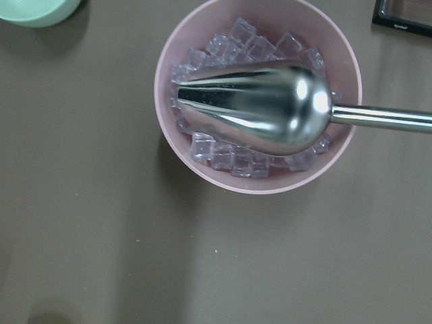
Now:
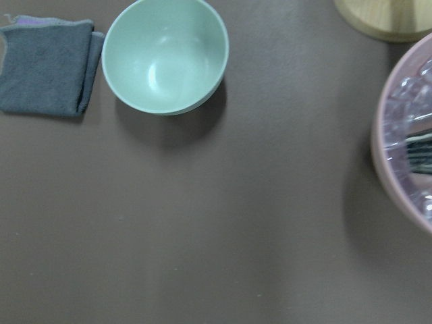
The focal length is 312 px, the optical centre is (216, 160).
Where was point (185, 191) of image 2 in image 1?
[37, 100]
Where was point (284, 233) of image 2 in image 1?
[111, 149]
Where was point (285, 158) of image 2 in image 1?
[126, 88]
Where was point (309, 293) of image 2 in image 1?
[119, 198]
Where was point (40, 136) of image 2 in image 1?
out of view
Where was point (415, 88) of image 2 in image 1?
[217, 44]
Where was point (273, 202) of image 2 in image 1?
[107, 122]
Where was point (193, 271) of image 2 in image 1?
[30, 166]
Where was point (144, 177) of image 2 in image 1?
[4, 81]
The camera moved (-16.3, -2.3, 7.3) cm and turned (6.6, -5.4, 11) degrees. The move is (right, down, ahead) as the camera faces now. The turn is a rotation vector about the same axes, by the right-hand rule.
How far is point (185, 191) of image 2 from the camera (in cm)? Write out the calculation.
Match in image 1: (37, 100)
Lens distortion: small
Without the rotation = (37, 100) rotated by (-6.6, 5.4, -11) degrees = (71, 169)
Shift in x = 71 - 185 = -114 px
Pixels from centre = 71 - 216 = -145 px
Depth = (focal length * move right - pixels from centre * move ahead) / shift = (312 * (-16.3) - (-145) * 7.3) / (-114) = (-5085.6 - (-1058.5)) / (-114) = -4027.1 / (-114) = 35.3 cm
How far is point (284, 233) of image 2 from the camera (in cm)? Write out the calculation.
Match in image 1: (111, 149)
Lens distortion: small
Without the rotation = (111, 149) rotated by (-6.6, 5.4, -11) degrees = (145, 202)
Shift in x = 145 - 284 = -139 px
Pixels from centre = 145 - 216 = -71 px
Depth = (focal length * move right - pixels from centre * move ahead) / shift = (312 * (-16.3) - (-71) * 7.3) / (-139) = (-5085.6 - (-518.3)) / (-139) = -4567.3 / (-139) = 32.9 cm
